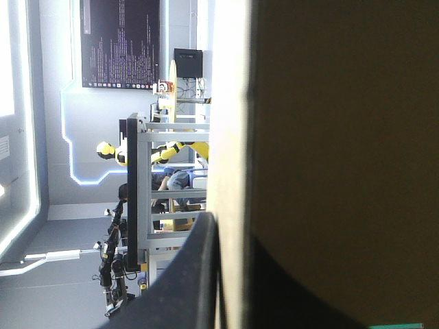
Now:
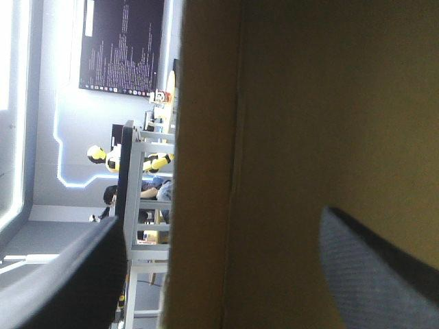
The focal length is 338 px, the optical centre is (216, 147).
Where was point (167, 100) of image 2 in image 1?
[170, 90]
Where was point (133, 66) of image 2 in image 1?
[134, 59]
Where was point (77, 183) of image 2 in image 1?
[91, 180]
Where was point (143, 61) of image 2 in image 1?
[144, 54]
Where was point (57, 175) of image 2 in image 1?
[70, 174]
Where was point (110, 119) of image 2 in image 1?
[117, 115]
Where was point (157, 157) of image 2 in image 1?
[166, 147]
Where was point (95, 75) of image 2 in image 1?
[97, 73]
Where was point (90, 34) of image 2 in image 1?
[88, 32]
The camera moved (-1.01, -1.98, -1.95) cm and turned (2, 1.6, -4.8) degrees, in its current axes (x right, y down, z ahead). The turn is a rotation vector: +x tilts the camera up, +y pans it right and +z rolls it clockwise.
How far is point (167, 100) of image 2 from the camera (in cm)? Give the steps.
In image 1: (170, 90)
Lens distortion: small
Corrected for the turn = (170, 90) rotated by (-2, -1.6, 4.8) degrees = (165, 98)
Disparity in x = 165 - 167 = -2 px, too small to triangulate
Depth by eye ≈ 326.4 cm
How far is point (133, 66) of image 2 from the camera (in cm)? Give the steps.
In image 1: (134, 59)
Lens distortion: small
Corrected for the turn = (134, 59) rotated by (-2, -1.6, 4.8) degrees = (132, 64)
Disparity in y = 64 - 66 = -2 px, too small to triangulate
Depth by eye ≈ 537.0 cm
